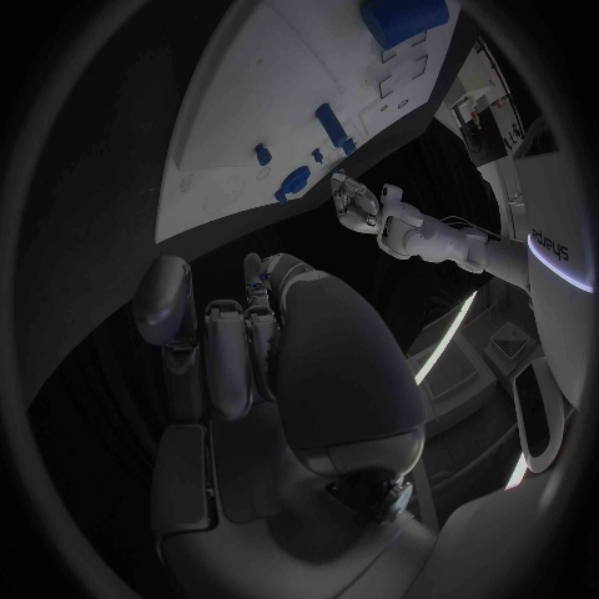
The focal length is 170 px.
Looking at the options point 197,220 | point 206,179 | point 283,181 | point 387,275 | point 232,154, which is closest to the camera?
point 232,154

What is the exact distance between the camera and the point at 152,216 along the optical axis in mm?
133

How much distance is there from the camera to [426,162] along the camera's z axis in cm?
81.0

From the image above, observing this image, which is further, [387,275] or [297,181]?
[387,275]

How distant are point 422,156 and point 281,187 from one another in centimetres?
120.5

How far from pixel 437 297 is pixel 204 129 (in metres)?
1.371

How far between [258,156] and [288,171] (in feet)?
0.445

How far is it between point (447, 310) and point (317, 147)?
1397mm

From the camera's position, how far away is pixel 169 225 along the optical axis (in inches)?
6.31

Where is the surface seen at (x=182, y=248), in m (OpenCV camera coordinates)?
(-0.198, -0.070, 0.247)

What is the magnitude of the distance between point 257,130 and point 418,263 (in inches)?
42.77

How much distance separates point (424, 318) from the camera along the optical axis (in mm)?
1002

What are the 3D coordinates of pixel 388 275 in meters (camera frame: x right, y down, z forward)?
(0.534, -0.110, 0.882)

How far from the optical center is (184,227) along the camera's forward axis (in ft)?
0.623

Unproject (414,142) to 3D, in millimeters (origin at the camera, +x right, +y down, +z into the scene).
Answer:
(817, -863, 788)

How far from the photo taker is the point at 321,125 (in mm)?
154

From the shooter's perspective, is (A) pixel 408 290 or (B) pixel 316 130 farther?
(A) pixel 408 290

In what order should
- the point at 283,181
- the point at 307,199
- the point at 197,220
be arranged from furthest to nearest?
the point at 307,199
the point at 283,181
the point at 197,220

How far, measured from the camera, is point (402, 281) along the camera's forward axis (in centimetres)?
88.8

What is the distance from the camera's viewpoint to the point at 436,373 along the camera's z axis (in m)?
1.557

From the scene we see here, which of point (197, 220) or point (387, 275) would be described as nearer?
point (197, 220)

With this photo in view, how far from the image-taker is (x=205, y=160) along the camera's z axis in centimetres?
10.5

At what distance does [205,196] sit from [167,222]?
0.170ft
